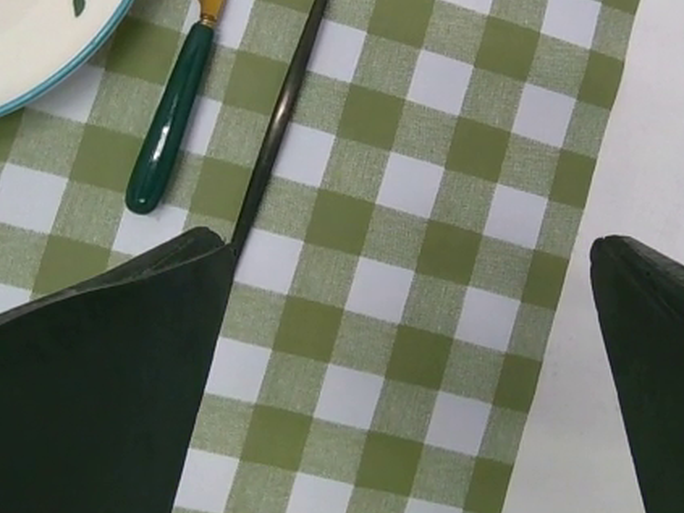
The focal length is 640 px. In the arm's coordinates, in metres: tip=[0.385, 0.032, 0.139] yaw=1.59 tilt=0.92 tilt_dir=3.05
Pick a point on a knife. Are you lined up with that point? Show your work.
Knife: at (156, 162)
Where the gripper would land, going straight down: (368, 221)
Gap right in the picture ~ -0.087 m
Gap up in the picture ~ 0.024 m
Picture right, in the arm's axes = (cos(yaw), sin(yaw)) = (cos(1.59), sin(1.59)) = (-0.019, 1.000)
Picture up, in the arm's axes = (-sin(yaw), cos(yaw)) = (-1.000, -0.019)
Move = gap right * picture right + gap up * picture up = -0.087 * (-0.019, 1.000) + 0.024 * (-1.000, -0.019) = (-0.022, -0.087) m
Target = tip + move = (0.385, 0.032) + (-0.022, -0.087) = (0.363, -0.055) m
Length of the move = sqrt((-0.022)**2 + (-0.087)**2) = 0.090 m
Lined up (within 0.02 m)? 0.090 >= 0.02, so no
